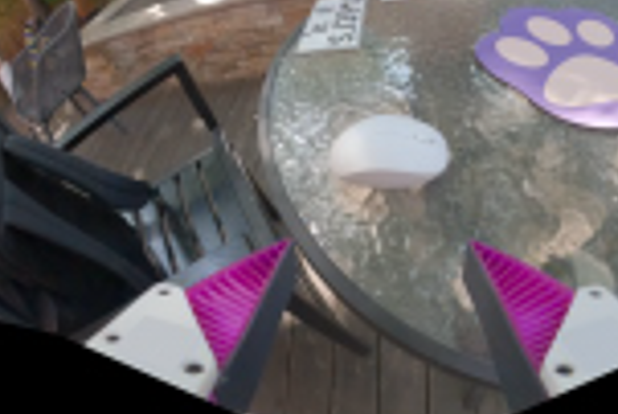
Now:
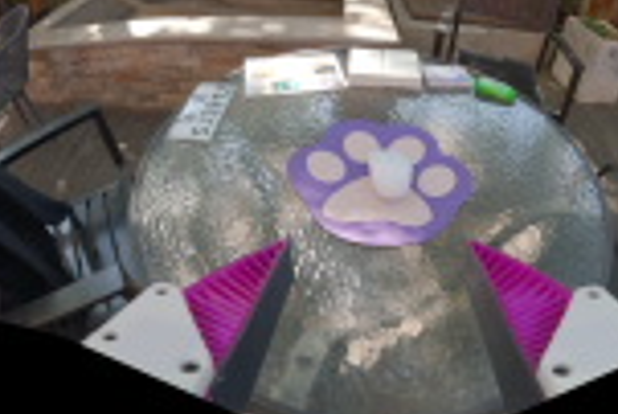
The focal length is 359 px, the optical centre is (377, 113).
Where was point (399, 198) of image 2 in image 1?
[614, 77]
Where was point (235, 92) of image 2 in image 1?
out of view
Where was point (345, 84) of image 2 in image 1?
out of view
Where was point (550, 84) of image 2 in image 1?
out of view
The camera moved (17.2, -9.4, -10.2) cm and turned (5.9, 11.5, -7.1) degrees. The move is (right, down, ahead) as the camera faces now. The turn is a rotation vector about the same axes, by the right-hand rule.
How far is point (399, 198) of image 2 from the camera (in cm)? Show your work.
Same point in image 1: (614, 77)
Lens distortion: too large to triangulate
Estimated depth ≈ 49.7 cm
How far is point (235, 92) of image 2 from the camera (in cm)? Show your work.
Same point in image 1: out of view, so can't triangulate
Estimated depth ≈ 67.4 cm
